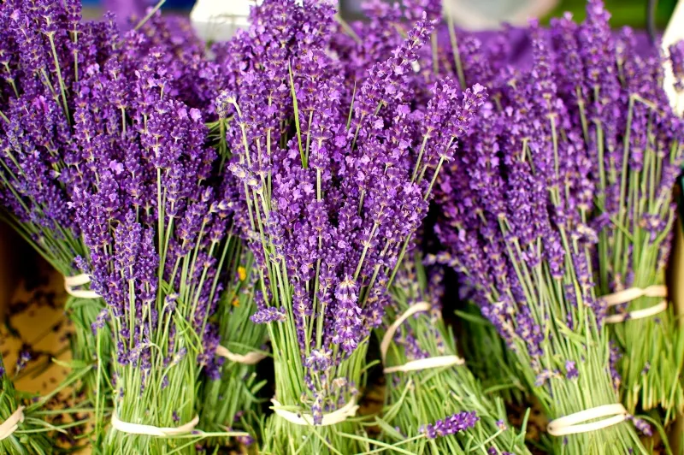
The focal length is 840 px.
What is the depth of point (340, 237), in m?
0.431
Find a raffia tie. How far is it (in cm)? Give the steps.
Location: (309, 417)
Edges: (275, 413), (356, 414)
Span in the image = sqrt((356 - 275)^2 + (414 - 413)^2) = 81 px
Real span: about 4.5 cm
Depth = focal length * real span / span in the image = 840 * 4.5 / 81 = 46.7 cm
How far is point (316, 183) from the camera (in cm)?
44.2
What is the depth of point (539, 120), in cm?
51.1
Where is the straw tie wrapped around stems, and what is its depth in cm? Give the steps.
Location: (414, 363)
Edges: (389, 326), (445, 367)
Span in the image = sqrt((445 - 389)^2 + (367 - 326)^2) = 69 px
Real span: about 4.1 cm
Depth = focal length * real span / span in the image = 840 * 4.1 / 69 = 49.9 cm
